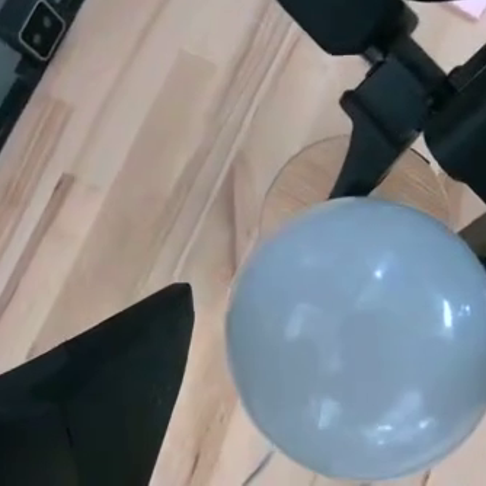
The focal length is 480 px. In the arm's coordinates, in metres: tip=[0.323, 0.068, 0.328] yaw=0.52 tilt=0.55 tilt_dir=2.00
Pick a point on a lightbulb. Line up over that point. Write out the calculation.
Lightbulb: at (363, 336)
Where the gripper would land: (352, 304)
Offset right in the picture ~ 0.000 m
Offset up in the picture ~ -0.007 m
Picture right, in the arm's axes = (cos(yaw), sin(yaw)) = (cos(0.52), sin(0.52)) = (0.868, 0.497)
Picture up, in the arm's axes = (-sin(yaw), cos(yaw)) = (-0.497, 0.868)
Move = offset right * picture right + offset up * picture up = 0.000 * (0.868, 0.497) + (-0.007) * (-0.497, 0.868) = (0.003, -0.006) m
New position = tip + move = (0.323, 0.068) + (0.003, -0.006) = (0.326, 0.062) m
Distance to move = sqrt(0.003**2 + (-0.006)**2) = 0.007 m
Lined up before moving (within 0.02 m)? 0.007 < 0.02, so yes
